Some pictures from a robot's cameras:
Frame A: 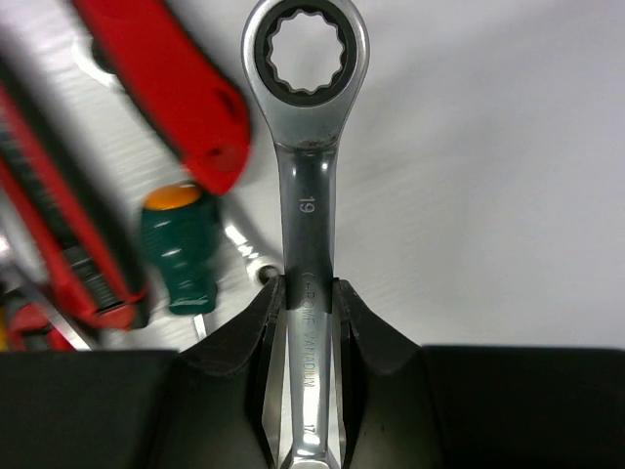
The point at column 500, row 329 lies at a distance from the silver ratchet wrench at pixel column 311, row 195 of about 17.0 centimeters.
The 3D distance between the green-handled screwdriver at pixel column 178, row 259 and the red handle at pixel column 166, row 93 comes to 6.6 centimeters.
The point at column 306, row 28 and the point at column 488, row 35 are 7.9 centimeters apart.
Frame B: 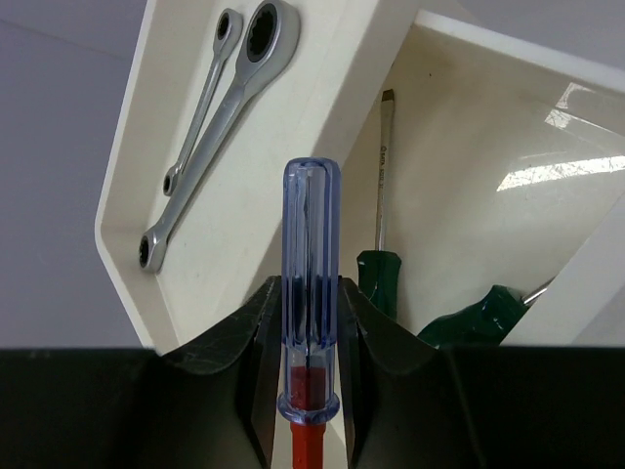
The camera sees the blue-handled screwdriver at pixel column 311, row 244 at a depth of 13.2 centimeters.
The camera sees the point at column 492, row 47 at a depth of 12.3 centimeters.
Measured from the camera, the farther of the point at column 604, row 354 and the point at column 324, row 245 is the point at column 324, row 245.
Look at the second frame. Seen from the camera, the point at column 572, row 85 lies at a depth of 11.5 centimeters.
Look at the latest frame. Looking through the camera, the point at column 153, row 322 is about 27.6 centimeters away.
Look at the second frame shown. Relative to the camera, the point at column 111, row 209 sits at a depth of 32.1 centimeters.
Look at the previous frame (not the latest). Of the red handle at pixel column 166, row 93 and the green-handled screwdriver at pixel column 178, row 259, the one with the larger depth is the green-handled screwdriver.
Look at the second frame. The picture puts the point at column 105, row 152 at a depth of 50.8 centimeters.
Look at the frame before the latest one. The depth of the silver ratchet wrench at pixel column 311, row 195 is 12.3 centimeters.
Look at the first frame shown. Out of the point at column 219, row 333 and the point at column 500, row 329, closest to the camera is the point at column 219, row 333.
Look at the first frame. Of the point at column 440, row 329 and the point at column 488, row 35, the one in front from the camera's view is the point at column 488, row 35.
